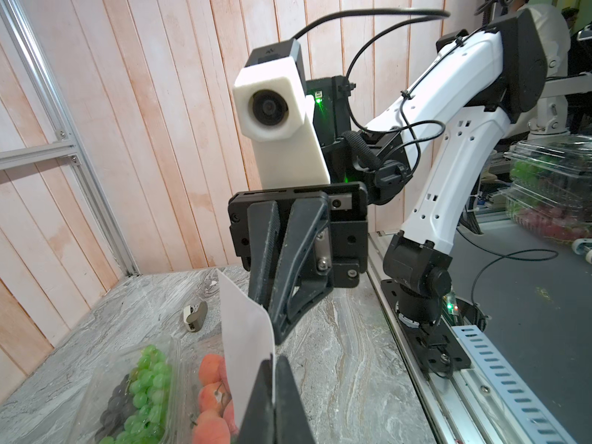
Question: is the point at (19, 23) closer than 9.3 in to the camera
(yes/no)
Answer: No

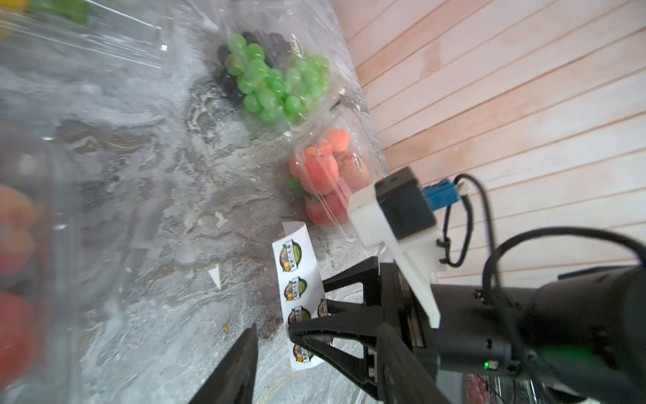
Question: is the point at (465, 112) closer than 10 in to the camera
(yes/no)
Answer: No

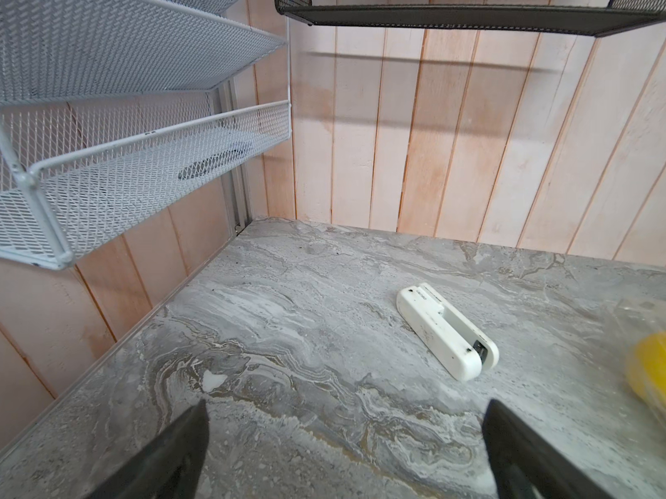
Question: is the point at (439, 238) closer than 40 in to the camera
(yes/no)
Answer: Yes

